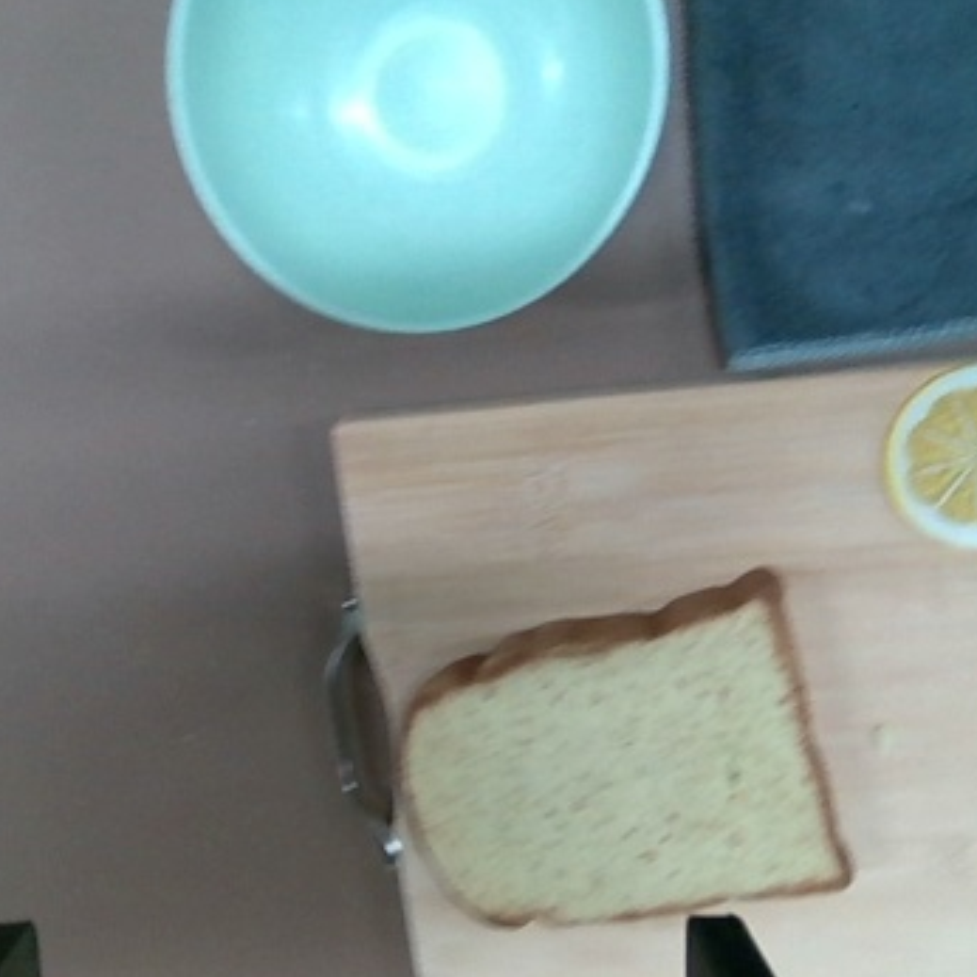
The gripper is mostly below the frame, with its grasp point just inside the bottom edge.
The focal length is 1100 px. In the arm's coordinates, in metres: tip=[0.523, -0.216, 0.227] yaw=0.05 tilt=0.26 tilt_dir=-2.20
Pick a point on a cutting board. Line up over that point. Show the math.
Cutting board: at (504, 518)
Going straight down, the gripper lands at: (506, 511)
Offset right in the picture ~ 0.000 m
Offset up in the picture ~ -0.002 m
Picture right, in the arm's axes = (cos(yaw), sin(yaw)) = (cos(0.05), sin(0.05)) = (0.999, 0.050)
Picture up, in the arm's axes = (-sin(yaw), cos(yaw)) = (-0.050, 0.999)
Move = offset right * picture right + offset up * picture up = 0.000 * (0.999, 0.050) + (-0.002) * (-0.050, 0.999) = (0.000, -0.002) m
New position = tip + move = (0.523, -0.216) + (0.000, -0.002) = (0.523, -0.218) m
Distance to move = sqrt(0.000**2 + (-0.002)**2) = 0.002 m
Lined up before moving (within 0.02 m)? 0.002 < 0.02, so yes
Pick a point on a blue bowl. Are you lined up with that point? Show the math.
Blue bowl: at (422, 38)
Going straight down, the gripper lands at: (506, 511)
Offset right in the picture ~ -0.026 m
Offset up in the picture ~ 0.146 m
Picture right, in the arm's axes = (cos(yaw), sin(yaw)) = (cos(0.05), sin(0.05)) = (0.999, 0.050)
Picture up, in the arm's axes = (-sin(yaw), cos(yaw)) = (-0.050, 0.999)
Move = offset right * picture right + offset up * picture up = -0.026 * (0.999, 0.050) + 0.146 * (-0.050, 0.999) = (-0.033, 0.145) m
New position = tip + move = (0.523, -0.216) + (-0.033, 0.145) = (0.490, -0.071) m
Distance to move = sqrt((-0.033)**2 + 0.145**2) = 0.149 m
Lined up (within 0.02 m)? 0.149 >= 0.02, so no
